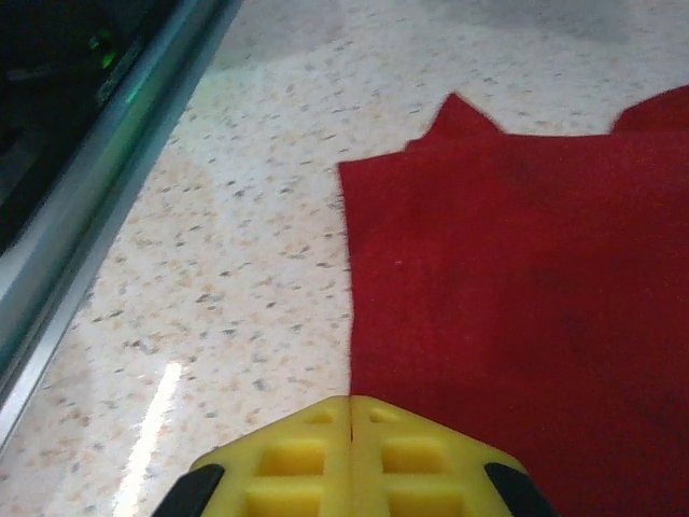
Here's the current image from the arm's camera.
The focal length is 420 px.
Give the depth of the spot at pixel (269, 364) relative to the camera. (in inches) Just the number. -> 4.9
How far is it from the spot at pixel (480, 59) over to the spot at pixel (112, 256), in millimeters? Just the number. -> 196
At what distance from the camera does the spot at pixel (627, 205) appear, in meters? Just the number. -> 0.153
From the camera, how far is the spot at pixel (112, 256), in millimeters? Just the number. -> 140
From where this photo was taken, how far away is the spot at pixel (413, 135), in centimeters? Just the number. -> 18.3
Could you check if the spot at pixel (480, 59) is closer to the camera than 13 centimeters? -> No.
